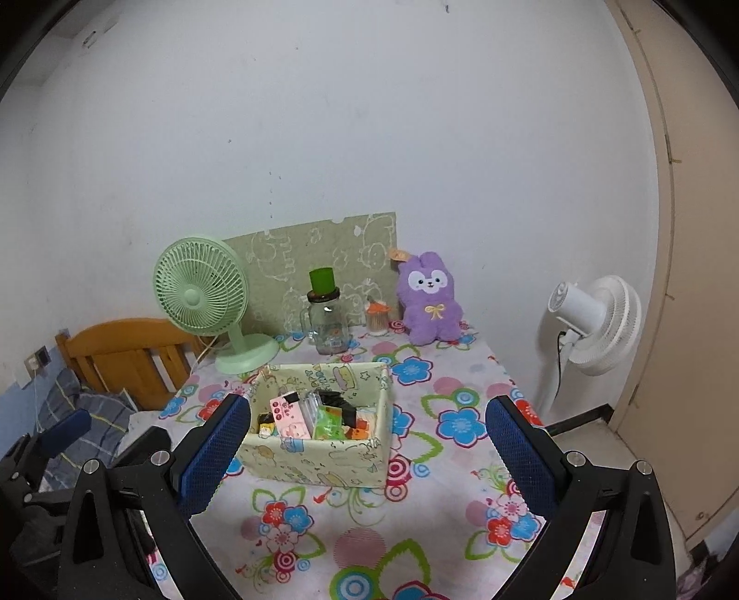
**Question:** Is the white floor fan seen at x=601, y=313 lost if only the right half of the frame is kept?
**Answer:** no

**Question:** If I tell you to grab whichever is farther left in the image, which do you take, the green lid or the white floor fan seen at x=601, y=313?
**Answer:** the green lid

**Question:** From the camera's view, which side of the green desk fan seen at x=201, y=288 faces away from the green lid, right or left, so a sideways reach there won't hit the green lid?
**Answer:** left

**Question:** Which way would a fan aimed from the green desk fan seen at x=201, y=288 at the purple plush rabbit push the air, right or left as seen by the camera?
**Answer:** right

